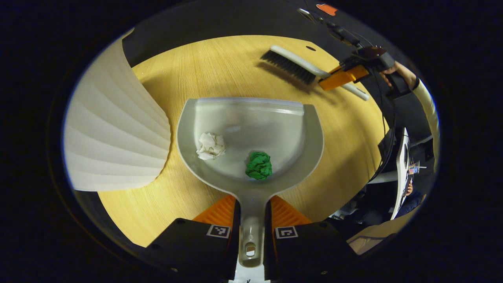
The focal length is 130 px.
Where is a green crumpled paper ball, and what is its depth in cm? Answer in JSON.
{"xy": [259, 166], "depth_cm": 15.1}
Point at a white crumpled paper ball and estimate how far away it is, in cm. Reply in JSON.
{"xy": [211, 145], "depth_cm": 15.3}
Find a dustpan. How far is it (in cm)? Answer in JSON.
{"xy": [251, 117], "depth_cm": 16.8}
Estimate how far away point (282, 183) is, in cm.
14.0
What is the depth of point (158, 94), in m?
0.178
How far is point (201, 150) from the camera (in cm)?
15.2
